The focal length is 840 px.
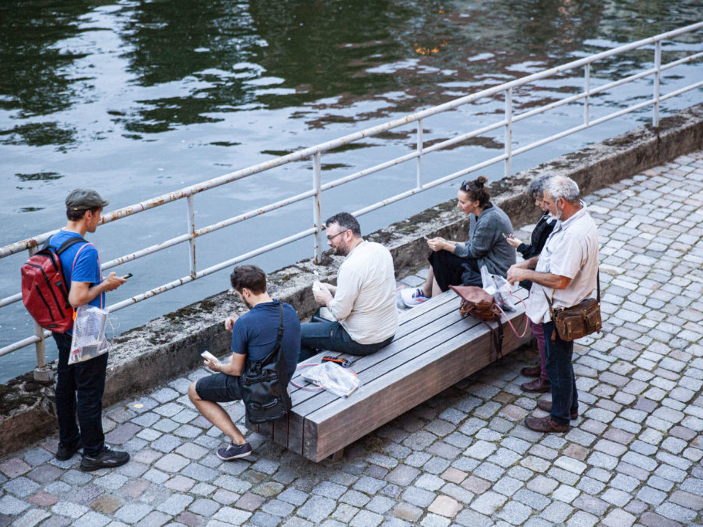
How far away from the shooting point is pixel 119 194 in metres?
14.2

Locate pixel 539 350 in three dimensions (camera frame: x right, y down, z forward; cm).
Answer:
(139, 64, 623)

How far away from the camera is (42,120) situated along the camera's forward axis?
1835 centimetres

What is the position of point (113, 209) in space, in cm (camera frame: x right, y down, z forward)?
(-382, -87, 1349)

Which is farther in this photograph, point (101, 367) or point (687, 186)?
point (687, 186)

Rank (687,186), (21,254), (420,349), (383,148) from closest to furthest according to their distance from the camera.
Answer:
(420,349) < (687,186) < (21,254) < (383,148)

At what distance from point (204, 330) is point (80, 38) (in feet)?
68.5

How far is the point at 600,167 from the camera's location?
33.4 feet

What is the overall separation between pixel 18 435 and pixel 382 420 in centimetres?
251

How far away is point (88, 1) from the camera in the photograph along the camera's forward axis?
30.3 metres

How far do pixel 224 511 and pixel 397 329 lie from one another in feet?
6.09

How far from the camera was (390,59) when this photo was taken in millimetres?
22637

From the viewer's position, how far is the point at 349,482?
18.0ft

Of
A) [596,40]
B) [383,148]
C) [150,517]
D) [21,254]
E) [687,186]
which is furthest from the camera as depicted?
[596,40]

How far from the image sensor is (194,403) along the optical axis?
19.1 ft

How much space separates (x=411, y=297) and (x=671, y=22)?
21.1 meters

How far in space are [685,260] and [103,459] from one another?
19.3 ft

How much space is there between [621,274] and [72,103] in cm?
1496

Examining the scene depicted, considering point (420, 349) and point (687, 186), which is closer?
point (420, 349)

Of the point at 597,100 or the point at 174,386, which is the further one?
the point at 597,100

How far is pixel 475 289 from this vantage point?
21.7 feet

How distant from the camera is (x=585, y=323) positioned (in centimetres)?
566

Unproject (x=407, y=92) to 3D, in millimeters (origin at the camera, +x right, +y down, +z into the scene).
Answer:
(1279, -3927, 19405)
